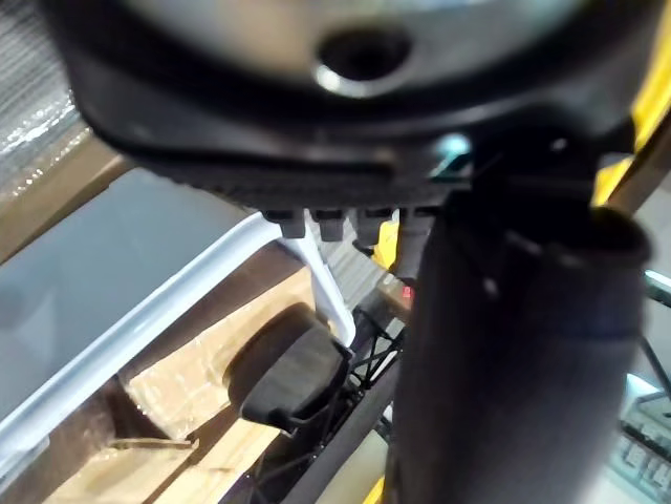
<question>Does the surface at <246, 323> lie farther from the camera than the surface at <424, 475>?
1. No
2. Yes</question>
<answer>2.</answer>
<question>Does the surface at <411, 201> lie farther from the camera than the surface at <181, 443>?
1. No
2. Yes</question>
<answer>1.</answer>
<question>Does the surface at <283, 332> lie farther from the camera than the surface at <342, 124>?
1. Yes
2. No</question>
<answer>1.</answer>
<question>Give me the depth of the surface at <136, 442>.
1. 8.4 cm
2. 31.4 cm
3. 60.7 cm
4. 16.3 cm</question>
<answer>2.</answer>
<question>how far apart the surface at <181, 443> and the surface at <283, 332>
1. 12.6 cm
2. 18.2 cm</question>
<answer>2.</answer>
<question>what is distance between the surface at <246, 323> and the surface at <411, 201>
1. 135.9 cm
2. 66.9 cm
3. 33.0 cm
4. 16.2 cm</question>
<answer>3.</answer>
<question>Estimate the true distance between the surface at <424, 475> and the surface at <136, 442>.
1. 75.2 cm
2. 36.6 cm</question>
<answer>2.</answer>
